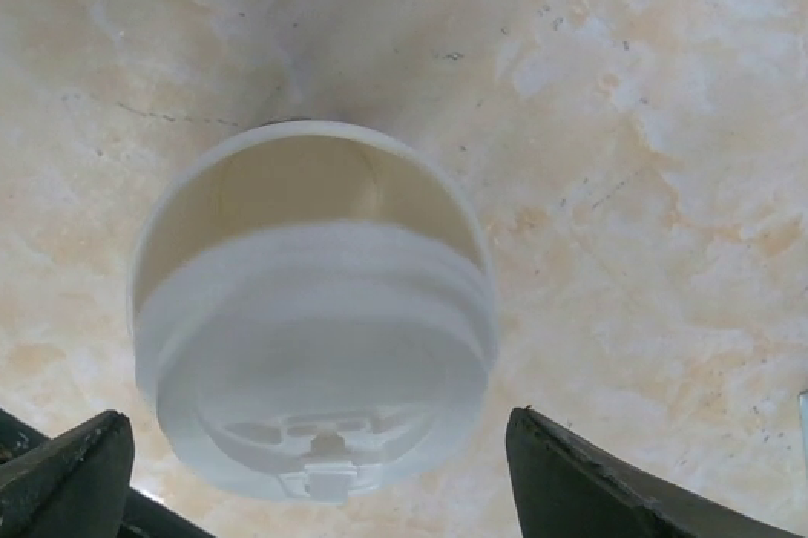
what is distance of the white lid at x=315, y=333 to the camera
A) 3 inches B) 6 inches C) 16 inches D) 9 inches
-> B)
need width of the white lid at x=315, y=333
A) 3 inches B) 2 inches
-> A)
